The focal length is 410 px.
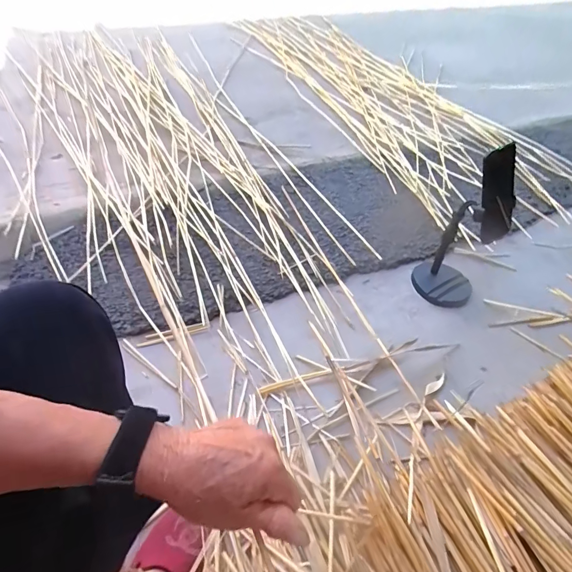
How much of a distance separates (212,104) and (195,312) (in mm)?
1157

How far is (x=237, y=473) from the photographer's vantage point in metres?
0.26

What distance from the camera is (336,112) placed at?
59.49 inches

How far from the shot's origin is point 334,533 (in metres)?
0.52

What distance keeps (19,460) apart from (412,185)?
108.5 cm

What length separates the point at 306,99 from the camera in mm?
1556

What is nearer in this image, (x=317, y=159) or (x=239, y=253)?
(x=239, y=253)

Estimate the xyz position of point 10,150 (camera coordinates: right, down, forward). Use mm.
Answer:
(-831, -408, 1224)

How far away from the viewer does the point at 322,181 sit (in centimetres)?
110.2

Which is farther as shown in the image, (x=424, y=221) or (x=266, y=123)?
(x=266, y=123)

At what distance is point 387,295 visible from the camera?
2.915ft

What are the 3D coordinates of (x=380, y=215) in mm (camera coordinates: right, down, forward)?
(249, -186, 1067)

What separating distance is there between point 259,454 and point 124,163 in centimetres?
108.1

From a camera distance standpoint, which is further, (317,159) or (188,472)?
(317,159)

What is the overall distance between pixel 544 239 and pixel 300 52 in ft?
5.65

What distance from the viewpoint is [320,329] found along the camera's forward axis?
76.2 centimetres

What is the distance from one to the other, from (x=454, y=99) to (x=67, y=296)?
169.5cm

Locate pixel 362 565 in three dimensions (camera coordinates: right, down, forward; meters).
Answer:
(0.092, 0.334, 0.486)

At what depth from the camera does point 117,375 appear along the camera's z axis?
34.5 cm

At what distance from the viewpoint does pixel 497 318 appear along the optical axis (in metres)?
0.86

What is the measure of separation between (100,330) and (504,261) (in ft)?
3.12

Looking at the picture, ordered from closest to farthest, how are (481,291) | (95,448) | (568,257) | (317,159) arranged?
(95,448), (481,291), (568,257), (317,159)

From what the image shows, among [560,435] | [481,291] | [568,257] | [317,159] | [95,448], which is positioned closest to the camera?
[95,448]
